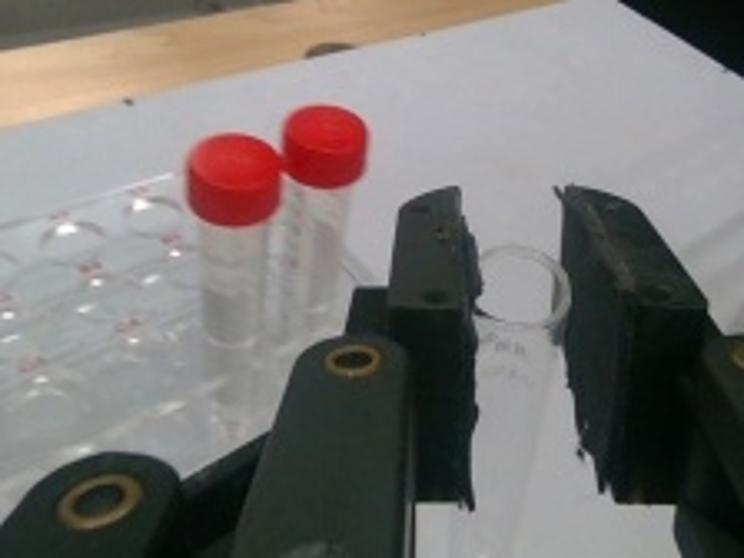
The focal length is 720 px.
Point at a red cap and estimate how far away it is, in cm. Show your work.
Position in the image: (323, 131)
Edge pixels: (283, 147), (367, 147)
Span in the image = 367 − 283 = 84 px
Actual span ≈ 1.9 cm
Distance = focal length × actual span / span in the image = 720 × 1.9 / 84 = 16.3 cm
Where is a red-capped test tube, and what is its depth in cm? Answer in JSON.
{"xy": [234, 164], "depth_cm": 15.8}
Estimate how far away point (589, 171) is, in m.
0.410
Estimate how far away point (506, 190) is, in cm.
38.1
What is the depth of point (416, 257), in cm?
9.0
